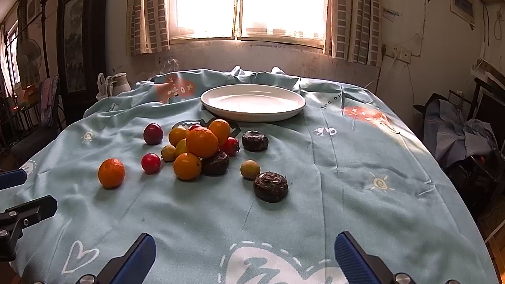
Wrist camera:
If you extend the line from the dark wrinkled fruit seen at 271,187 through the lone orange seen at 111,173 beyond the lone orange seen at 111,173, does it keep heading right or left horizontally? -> left
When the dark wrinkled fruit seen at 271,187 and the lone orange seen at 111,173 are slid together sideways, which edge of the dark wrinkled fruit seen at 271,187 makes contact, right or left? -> left
